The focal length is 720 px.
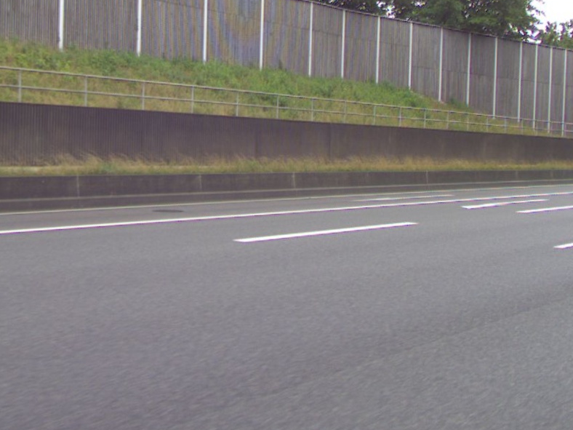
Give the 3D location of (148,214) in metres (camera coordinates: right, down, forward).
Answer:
(-3.43, 0.01, 17.77)

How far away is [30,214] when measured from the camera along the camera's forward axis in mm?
16950

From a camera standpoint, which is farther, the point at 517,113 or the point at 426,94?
the point at 517,113

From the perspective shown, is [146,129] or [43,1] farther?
[43,1]

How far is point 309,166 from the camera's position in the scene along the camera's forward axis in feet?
94.9

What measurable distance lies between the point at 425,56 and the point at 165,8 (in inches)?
834

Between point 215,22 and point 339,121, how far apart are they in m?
7.36

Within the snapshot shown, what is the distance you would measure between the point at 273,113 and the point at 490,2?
2526 cm

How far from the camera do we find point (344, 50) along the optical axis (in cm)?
4132

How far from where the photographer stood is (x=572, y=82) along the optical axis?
191 feet

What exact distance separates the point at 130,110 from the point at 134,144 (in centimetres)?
106

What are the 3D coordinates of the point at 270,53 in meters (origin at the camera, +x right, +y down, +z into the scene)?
(-0.86, -7.80, 36.39)

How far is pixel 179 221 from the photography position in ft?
52.3

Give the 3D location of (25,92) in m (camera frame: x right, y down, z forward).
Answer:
(-8.03, -3.60, 21.09)

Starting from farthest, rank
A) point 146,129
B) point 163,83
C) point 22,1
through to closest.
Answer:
1. point 163,83
2. point 22,1
3. point 146,129

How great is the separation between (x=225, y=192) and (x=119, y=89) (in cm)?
520

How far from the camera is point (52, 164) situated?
20200mm

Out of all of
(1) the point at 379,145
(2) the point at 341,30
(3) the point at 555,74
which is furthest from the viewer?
(3) the point at 555,74

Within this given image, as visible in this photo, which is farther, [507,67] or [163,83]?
[507,67]

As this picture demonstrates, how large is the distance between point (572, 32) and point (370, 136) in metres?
39.0

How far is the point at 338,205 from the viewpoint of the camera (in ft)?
72.6

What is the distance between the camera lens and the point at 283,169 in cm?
2751

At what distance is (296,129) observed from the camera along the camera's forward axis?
29.5 m
